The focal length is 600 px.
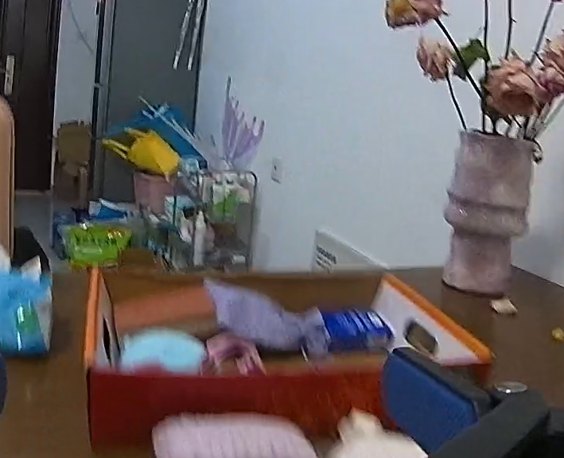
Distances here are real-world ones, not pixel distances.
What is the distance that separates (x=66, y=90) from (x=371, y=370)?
4692mm

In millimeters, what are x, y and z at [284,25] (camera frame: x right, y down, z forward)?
(22, -769, 2173)

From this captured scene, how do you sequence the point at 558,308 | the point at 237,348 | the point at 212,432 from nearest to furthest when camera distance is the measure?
the point at 212,432
the point at 237,348
the point at 558,308

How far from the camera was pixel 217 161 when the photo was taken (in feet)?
9.473

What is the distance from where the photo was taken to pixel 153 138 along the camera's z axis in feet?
9.477

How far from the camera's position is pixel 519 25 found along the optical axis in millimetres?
1071

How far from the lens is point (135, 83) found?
312.2cm

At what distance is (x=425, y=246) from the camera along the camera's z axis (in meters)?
1.393

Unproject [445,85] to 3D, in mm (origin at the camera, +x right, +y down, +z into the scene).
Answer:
(384, -324, 1309)

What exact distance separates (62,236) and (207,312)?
262.2 centimetres

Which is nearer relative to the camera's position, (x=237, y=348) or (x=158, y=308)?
(x=237, y=348)

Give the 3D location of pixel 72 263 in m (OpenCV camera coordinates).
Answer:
(-1.073, 0.184, 2.931)

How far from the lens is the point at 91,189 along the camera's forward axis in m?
3.316

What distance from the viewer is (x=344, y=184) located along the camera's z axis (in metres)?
1.767

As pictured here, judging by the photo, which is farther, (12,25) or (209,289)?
(12,25)

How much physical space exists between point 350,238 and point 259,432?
4.460ft

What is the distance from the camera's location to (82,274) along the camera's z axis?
29.95 inches

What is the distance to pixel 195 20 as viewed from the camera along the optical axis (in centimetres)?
314.8

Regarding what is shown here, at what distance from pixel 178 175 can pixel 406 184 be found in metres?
1.365

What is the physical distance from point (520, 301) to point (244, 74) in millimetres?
1940

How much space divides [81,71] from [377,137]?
3.693 metres

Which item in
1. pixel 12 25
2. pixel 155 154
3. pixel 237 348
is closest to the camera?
pixel 237 348
